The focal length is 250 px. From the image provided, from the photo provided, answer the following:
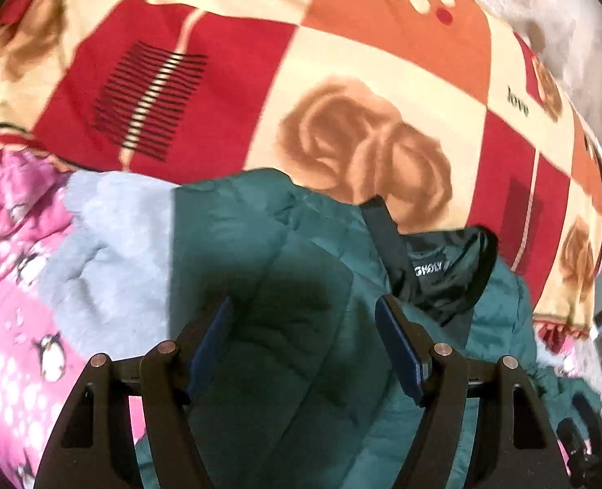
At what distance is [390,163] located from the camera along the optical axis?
0.815 feet

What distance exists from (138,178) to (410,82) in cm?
31.3

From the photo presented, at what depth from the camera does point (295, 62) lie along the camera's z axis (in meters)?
0.222

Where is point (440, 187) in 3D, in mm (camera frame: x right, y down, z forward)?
(161, -65, 255)

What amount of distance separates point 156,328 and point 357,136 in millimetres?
262

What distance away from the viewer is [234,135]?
23.6cm

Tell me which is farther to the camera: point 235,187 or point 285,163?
point 285,163

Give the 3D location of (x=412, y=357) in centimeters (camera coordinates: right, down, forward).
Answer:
(3.7, 3.8, 7.2)

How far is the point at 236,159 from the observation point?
241 mm

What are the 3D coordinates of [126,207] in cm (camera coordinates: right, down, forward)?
(-15.8, -3.3, 18.7)

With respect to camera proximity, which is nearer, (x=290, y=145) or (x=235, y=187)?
(x=235, y=187)

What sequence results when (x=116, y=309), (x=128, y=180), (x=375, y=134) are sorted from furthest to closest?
(x=375, y=134) → (x=128, y=180) → (x=116, y=309)

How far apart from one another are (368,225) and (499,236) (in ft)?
0.735

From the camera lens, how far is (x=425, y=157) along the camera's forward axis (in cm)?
24.7

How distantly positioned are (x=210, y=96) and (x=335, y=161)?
0.501 feet

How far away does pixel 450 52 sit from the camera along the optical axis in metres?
0.211

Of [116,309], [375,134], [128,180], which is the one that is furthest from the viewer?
[375,134]

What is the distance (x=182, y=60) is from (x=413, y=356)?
1.091ft

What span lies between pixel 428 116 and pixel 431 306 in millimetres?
209

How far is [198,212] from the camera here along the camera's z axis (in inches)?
6.47

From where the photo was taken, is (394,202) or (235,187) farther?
(394,202)

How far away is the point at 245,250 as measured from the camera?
0.506 ft

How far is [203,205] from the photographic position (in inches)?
6.59
